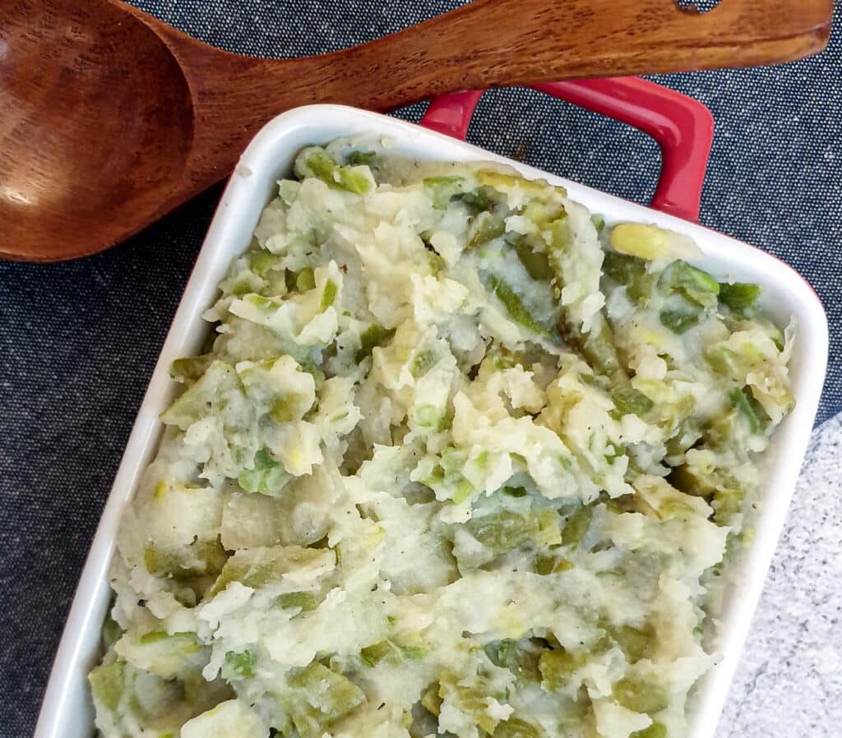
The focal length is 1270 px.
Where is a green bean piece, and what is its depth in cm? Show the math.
Position in the image: (331, 172)
Endpoints: (301, 156), (369, 188)
Apparent span = sqrt((369 - 301)^2 + (188 - 156)^2) = 75 px
True span: about 2.0 cm
Distance from the camera = focal length * true span / apparent span = 1270 * 2.0 / 75 = 33.9 cm
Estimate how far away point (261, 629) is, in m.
0.324
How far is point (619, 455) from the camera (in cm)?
33.4
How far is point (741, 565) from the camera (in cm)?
34.5
